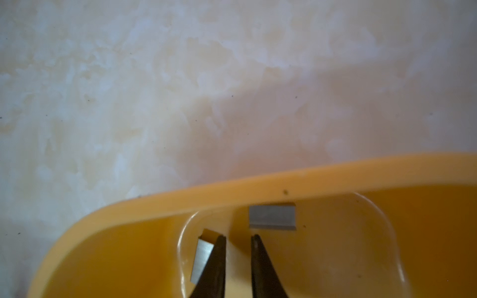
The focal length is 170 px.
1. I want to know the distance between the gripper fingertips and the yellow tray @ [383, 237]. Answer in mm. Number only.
78
